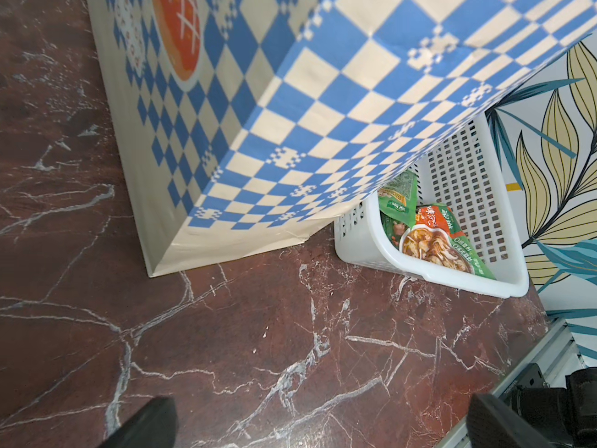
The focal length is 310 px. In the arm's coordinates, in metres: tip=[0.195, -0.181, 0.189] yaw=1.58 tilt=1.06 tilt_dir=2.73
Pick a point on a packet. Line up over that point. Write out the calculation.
Packet: pixel (397, 196)
Where the gripper would land: (177, 400)
Error right in the image ≈ 0.220 m
Error up in the image ≈ 0.220 m
Image right, in the arm's axes = (cos(yaw), sin(yaw)) = (cos(1.58), sin(1.58)) = (-0.009, 1.000)
Image up, in the arm's axes = (-sin(yaw), cos(yaw)) = (-1.000, -0.009)
Move = error right * image right + error up * image up = 0.220 * (-0.009, 1.000) + 0.220 * (-1.000, -0.009) = (-0.222, 0.218) m
New position = tip + move = (0.195, -0.181) + (-0.222, 0.218) = (-0.027, 0.037) m
Length of the move = sqrt((-0.222)^2 + 0.218^2) = 0.311 m
Lined up to begin with (within 0.02 m)? 0.311 >= 0.02, so no
